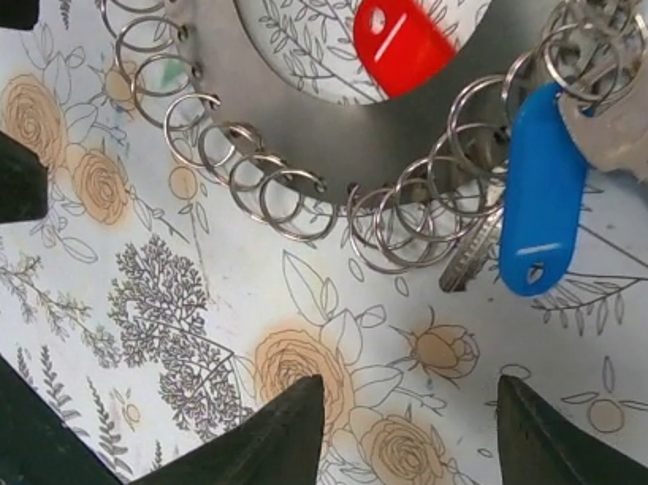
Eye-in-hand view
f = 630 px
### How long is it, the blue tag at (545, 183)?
4.7 centimetres

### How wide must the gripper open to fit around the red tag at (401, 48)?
2.7 centimetres

